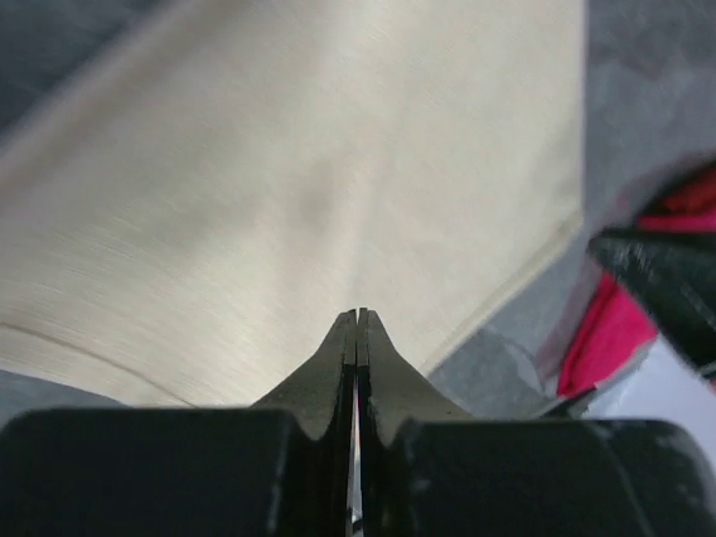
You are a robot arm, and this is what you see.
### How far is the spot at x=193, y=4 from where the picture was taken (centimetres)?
It's 12.7 cm away.

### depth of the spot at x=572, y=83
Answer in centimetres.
I'd say 25.4 cm.

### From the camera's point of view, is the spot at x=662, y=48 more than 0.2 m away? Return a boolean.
true

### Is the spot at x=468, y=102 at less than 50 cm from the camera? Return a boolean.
true

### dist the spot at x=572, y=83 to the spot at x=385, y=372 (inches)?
About 8.8 in, straight-line.

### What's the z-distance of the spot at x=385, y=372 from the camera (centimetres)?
It's roughly 9.7 cm from the lens.

